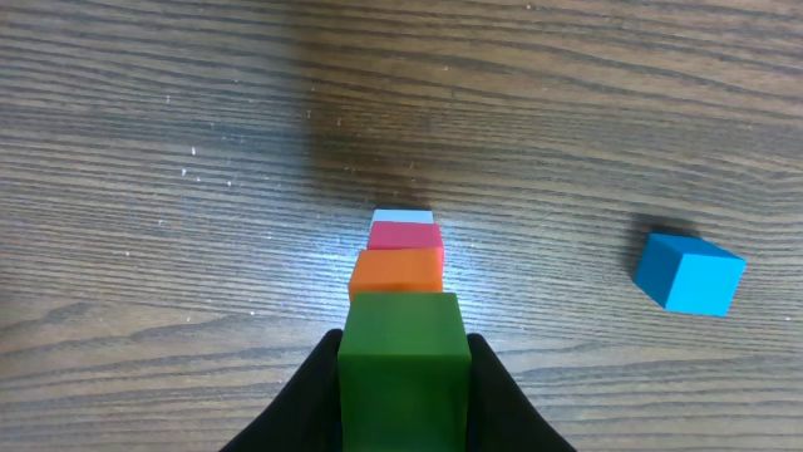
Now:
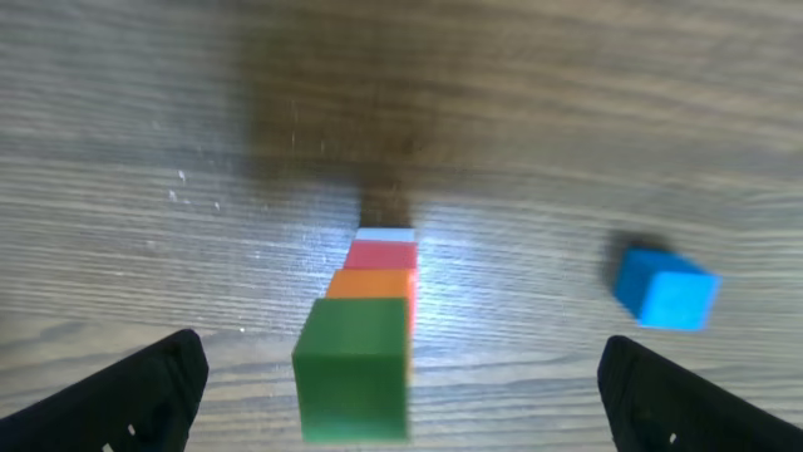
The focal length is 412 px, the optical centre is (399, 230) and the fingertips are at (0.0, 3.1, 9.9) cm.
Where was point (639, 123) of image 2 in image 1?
[663, 102]
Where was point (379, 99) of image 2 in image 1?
[397, 73]
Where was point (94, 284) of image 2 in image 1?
[102, 264]
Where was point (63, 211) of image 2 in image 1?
[72, 188]
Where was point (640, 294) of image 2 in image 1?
[665, 279]
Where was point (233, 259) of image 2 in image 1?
[245, 239]
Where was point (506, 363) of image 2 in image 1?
[522, 350]
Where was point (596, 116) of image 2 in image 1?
[620, 94]
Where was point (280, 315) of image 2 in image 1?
[291, 298]
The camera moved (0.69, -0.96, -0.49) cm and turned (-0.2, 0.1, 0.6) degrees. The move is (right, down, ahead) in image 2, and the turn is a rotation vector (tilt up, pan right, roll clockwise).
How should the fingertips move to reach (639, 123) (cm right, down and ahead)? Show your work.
Match in image 1: (663, 102)
Lens distortion: small
Without the rotation = (663, 102) rotated by (0.2, -0.1, -0.6) degrees = (661, 98)
Shift in y = 98 - 123 = -25 px
Pixels from centre = 98 - 230 = -132 px
Depth = (focal length × move down - pixels from centre × move ahead) / shift = (412 × (-0.96) - (-132) × (-0.49)) / (-25) = (-395.52 - 64.68) / (-25) = -460.2 / (-25) = 18.4 cm
Right of the camera = (x - centre x) × depth / focal length = (639 - 399) × 18.4 / 412 = 10.7 cm
Down from the camera = (y - centre y) × depth / focal length = (123 - 230) × 18.4 / 412 = -4.8 cm
From the fingertips = (right, down, depth) - fingertips = (10.7, -4.8, 18.4) - (0.0, 3.1, 9.9) = (10.7, -7.9, 8.5) cm
Between the fingers? no
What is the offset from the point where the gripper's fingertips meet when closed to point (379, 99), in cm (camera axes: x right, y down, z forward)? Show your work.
Match in image 1: (397, 73)
Lens distortion: small
Without the rotation = (397, 73) rotated by (0.2, -0.1, -0.6) degrees = (395, 71)
Shift in y = 71 - 99 = -28 px
Pixels from centre = 71 - 230 = -159 px
Depth = (focal length × move down - pixels from centre × move ahead) / shift = (412 × (-0.96) - (-159) × (-0.49)) / (-28) = (-395.52 - 77.91) / (-28) = -473.43 / (-28) = 16.9 cm
Right of the camera = (x - centre x) × depth / focal length = (379 - 399) × 16.9 / 412 = -0.8 cm
Down from the camera = (y - centre y) × depth / focal length = (99 - 230) × 16.9 / 412 = -5.4 cm
From the fingertips = (right, down, depth) - fingertips = (-0.8, -5.4, 16.9) - (0.0, 3.1, 9.9) = (-0.8, -8.5, 7.0) cm
Between the fingers? no
